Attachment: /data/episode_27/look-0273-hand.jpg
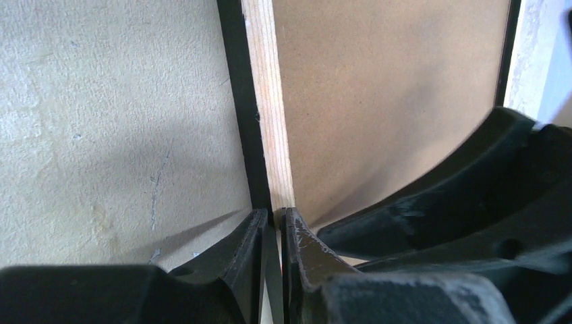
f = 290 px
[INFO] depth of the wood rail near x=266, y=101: 13.2 cm
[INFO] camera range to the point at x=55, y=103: 9.8 cm
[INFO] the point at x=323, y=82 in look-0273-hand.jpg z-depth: 16.1 cm
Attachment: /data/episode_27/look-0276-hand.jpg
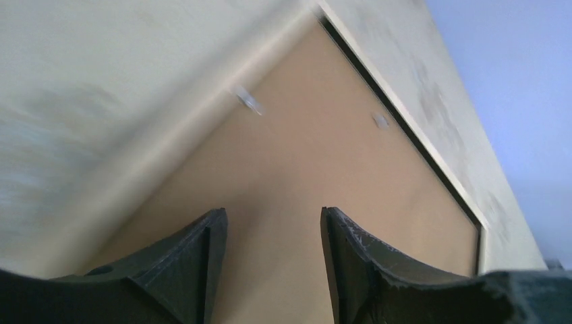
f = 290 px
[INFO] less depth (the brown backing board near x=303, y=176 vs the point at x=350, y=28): the brown backing board near x=303, y=176
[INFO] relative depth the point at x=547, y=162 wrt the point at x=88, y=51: 33.2 cm
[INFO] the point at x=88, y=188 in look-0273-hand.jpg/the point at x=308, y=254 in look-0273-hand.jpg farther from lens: the point at x=88, y=188 in look-0273-hand.jpg
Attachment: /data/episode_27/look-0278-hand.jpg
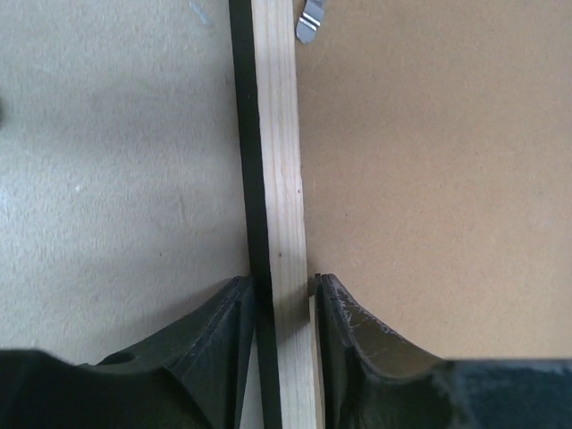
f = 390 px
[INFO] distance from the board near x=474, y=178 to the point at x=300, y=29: 12.6 cm
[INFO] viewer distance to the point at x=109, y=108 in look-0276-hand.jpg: 14.6 cm
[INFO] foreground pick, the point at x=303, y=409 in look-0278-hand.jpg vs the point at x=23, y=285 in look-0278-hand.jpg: the point at x=23, y=285 in look-0278-hand.jpg
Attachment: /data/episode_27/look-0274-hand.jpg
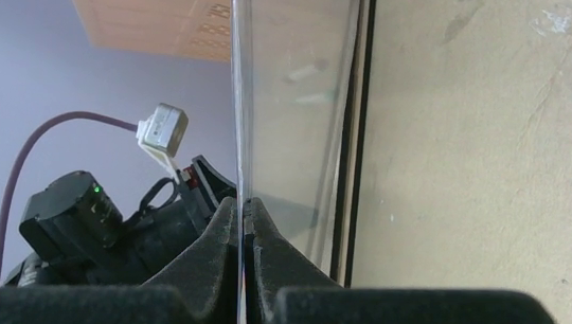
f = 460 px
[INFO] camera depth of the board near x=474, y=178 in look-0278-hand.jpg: 20.7 cm
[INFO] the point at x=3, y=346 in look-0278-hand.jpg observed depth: 12.3 cm
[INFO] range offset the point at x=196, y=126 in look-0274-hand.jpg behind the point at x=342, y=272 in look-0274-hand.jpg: 39.7 cm
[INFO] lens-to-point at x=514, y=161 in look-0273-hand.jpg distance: 13.9 cm
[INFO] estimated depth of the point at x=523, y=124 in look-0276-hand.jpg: 47.7 cm
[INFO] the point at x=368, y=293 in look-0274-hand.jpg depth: 3.5 cm
